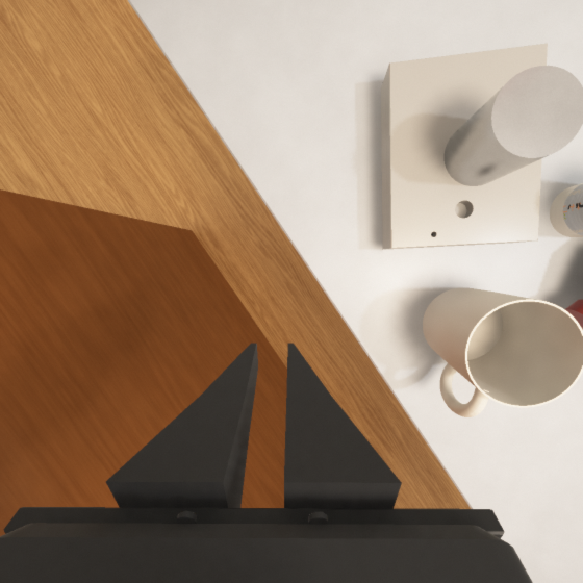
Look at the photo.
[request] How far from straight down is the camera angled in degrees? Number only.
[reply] 9
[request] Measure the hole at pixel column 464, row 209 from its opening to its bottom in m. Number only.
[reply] 0.011
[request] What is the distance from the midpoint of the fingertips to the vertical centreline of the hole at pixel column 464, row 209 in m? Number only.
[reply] 0.171
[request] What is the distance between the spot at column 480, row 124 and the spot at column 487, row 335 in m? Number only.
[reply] 0.192
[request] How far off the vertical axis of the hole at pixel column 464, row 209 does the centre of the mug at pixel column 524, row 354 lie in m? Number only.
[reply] 0.109
